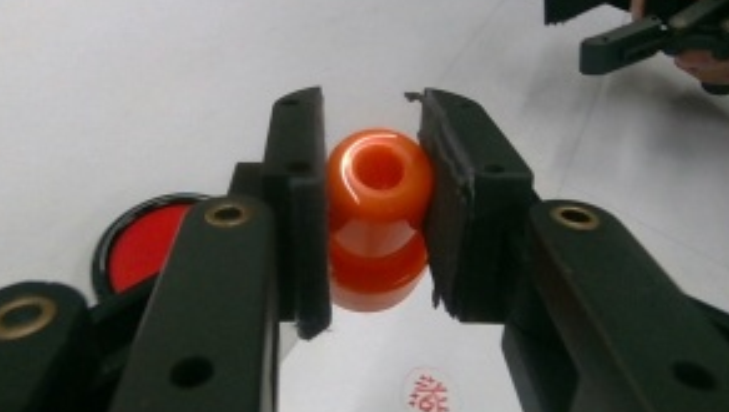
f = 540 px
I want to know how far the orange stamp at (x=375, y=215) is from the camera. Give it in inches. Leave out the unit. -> 4
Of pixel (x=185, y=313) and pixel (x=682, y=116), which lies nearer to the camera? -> pixel (x=185, y=313)
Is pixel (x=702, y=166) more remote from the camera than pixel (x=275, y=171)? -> Yes.
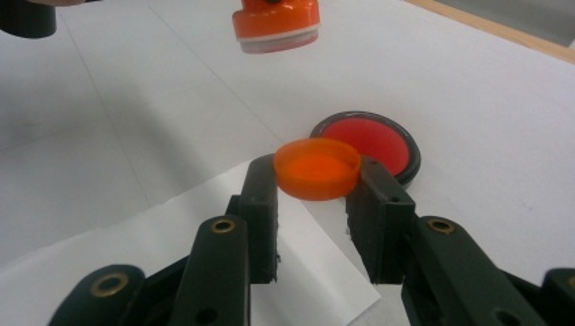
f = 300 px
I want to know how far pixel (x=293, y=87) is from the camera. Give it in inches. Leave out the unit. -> 10
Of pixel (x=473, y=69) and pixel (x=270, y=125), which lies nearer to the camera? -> pixel (x=270, y=125)
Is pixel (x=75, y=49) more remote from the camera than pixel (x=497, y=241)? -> Yes.
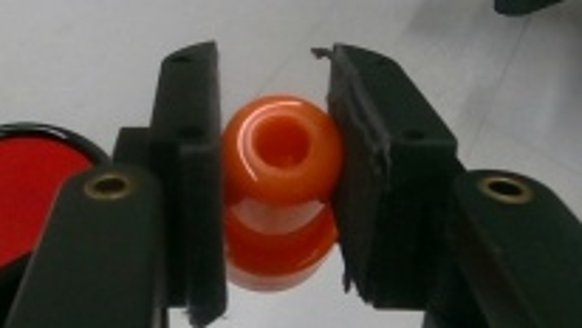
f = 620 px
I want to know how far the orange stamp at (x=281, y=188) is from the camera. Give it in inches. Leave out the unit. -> 4
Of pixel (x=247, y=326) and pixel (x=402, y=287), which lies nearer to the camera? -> pixel (x=402, y=287)
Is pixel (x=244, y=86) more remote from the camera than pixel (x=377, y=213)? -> Yes.
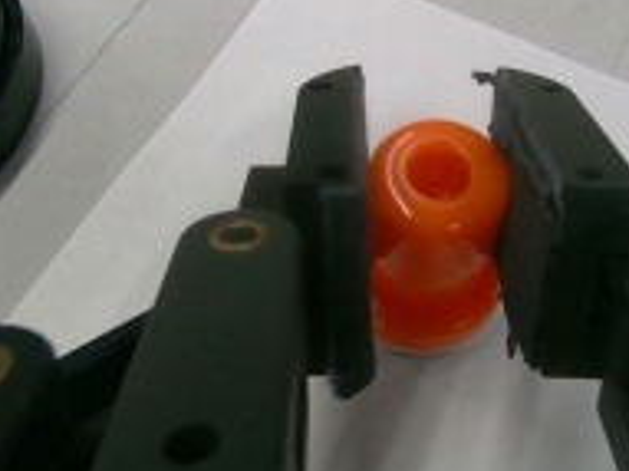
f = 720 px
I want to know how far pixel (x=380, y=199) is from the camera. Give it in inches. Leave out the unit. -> 4
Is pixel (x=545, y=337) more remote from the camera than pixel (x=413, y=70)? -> No.
